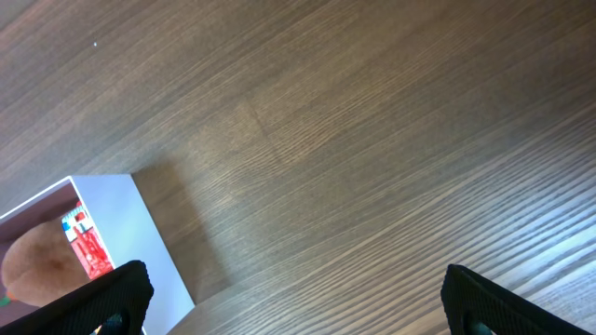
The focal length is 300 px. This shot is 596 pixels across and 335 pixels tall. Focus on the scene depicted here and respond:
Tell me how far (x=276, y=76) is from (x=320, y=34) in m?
0.07

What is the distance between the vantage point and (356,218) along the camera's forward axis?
1.147 ft

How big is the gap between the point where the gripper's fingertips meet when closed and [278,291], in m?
0.29

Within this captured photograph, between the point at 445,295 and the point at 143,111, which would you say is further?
the point at 143,111

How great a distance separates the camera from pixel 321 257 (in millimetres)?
355

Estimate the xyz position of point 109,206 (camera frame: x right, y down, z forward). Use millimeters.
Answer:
(-202, 43, 326)

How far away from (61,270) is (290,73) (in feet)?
1.10

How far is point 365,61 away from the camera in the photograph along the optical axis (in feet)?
1.15

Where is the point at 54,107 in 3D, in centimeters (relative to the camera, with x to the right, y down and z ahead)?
(-32.7, -8.0, 40.6)

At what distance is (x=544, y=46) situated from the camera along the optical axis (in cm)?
32.5

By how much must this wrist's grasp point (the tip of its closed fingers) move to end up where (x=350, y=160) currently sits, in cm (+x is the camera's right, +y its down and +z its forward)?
(6.4, -4.2, 25.6)

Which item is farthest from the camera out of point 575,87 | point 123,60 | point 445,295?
point 123,60

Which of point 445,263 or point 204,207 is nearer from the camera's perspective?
point 445,263

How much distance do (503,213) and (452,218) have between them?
0.177ft

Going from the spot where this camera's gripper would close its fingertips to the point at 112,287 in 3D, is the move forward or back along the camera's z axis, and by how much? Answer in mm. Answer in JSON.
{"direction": "back", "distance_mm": 18}

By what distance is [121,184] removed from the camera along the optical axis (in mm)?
362

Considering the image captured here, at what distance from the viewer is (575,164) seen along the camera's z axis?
31.9 centimetres

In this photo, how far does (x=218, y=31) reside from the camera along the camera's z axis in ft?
1.23

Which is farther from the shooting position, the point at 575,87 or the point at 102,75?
the point at 102,75

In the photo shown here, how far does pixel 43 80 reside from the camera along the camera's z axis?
40.8 centimetres

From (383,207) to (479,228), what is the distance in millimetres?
106

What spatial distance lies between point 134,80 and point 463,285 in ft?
1.39

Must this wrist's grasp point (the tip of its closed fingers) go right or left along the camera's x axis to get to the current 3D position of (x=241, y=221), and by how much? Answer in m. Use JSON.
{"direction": "left", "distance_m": 0.065}

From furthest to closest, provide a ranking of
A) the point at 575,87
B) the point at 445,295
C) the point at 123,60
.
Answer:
1. the point at 123,60
2. the point at 575,87
3. the point at 445,295

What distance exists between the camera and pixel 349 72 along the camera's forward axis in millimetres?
352

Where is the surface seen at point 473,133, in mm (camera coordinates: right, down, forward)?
(198, -36, 333)

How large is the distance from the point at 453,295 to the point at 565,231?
0.34 metres
